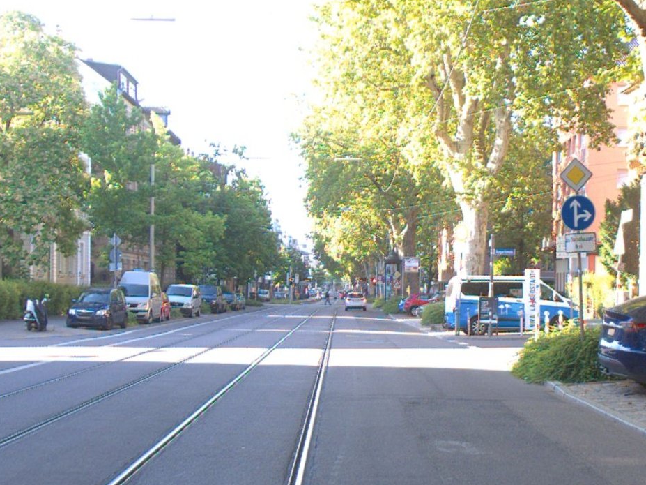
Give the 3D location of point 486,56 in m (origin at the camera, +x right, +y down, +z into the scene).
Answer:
(6.14, -6.65, 42.25)

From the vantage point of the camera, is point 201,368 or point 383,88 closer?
point 201,368

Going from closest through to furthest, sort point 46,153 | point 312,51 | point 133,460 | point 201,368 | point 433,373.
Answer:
point 133,460
point 433,373
point 201,368
point 312,51
point 46,153

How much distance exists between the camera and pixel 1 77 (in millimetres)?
52008

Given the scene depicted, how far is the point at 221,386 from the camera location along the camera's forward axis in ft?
59.0

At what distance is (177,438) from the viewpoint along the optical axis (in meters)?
11.9

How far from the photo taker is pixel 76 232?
2285 inches

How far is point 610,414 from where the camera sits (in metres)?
14.6

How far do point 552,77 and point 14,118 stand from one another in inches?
989

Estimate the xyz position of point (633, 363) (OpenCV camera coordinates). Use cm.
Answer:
(461, 171, 1646)

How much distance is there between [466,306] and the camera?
1571 inches

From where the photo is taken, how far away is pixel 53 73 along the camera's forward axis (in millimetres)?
53713

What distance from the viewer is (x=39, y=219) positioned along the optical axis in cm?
5027

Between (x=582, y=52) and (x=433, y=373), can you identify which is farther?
(x=582, y=52)

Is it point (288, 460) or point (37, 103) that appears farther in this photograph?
point (37, 103)

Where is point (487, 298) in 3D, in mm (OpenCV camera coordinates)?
(5677, 1837, 38646)

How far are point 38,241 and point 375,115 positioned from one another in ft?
58.6

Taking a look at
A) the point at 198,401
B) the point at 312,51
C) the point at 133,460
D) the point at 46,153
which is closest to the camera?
the point at 133,460

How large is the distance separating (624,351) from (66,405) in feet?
26.5

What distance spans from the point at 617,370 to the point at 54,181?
133 ft

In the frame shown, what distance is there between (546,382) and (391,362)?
519cm

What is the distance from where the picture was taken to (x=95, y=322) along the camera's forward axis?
1754 inches

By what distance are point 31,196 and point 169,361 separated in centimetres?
2895
